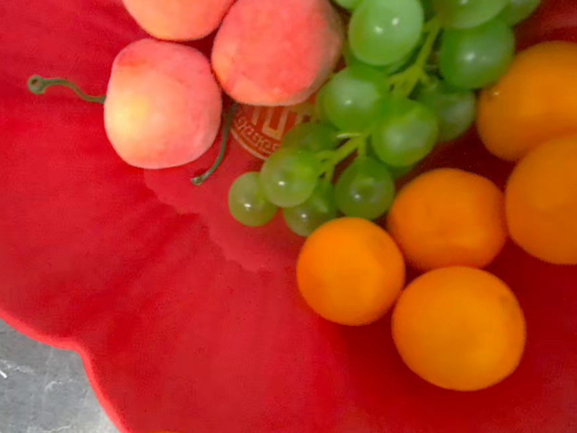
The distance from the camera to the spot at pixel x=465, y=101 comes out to 164 mm.
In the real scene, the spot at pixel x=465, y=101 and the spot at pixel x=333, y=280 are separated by 66 mm, point to point.
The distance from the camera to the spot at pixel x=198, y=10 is 146 mm.
